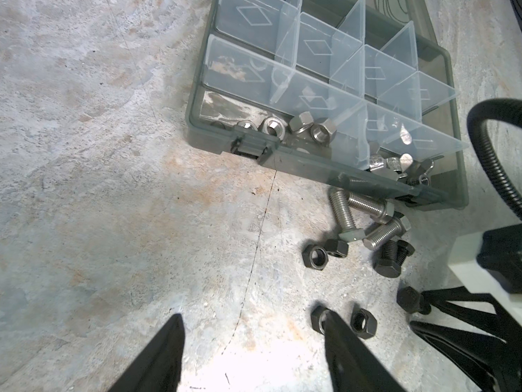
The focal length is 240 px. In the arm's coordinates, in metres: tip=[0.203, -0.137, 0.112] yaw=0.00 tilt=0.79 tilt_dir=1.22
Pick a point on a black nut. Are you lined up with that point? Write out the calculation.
Black nut: pixel (316, 317)
Spot straight below the gripper: (208, 290)
Gap right in the image ≈ 0.094 m
Gap up in the image ≈ -0.024 m
Image right, in the arm's axes = (cos(yaw), sin(yaw)) = (cos(0.00), sin(0.00)) = (1.000, 0.000)
Image up, in the arm's axes = (-sin(yaw), cos(yaw)) = (0.000, 1.000)
Move = gap right × image right + gap up × image up = 0.094 × (1.000, 0.000) + (-0.024) × (0.000, 1.000) = (0.094, -0.024) m
New position = tip + move = (0.203, -0.137) + (0.094, -0.024) = (0.297, -0.161) m
Length of the move = √(0.094² + (-0.024)²) = 0.097 m
Lined up (within 0.02 m)? 0.097 ≥ 0.02, so no
